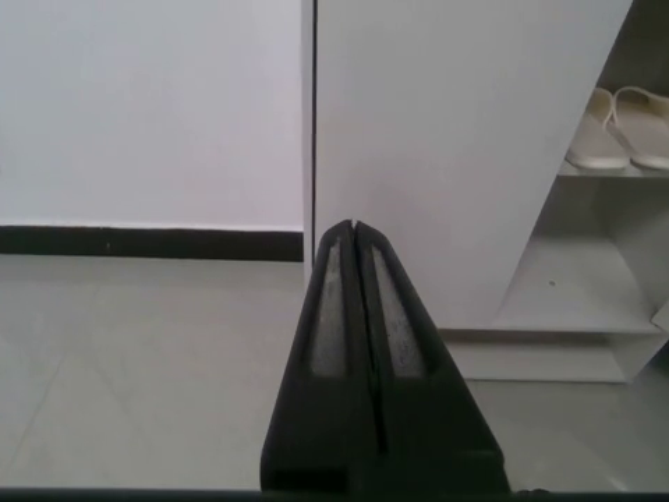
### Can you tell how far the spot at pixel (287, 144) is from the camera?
~67.9 centimeters

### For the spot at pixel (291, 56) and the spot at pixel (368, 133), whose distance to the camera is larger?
the spot at pixel (291, 56)

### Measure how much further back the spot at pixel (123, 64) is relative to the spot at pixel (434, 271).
~8.8 centimeters

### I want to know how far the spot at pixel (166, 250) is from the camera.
~78.8 centimeters

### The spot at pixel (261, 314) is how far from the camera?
~73.3 centimeters

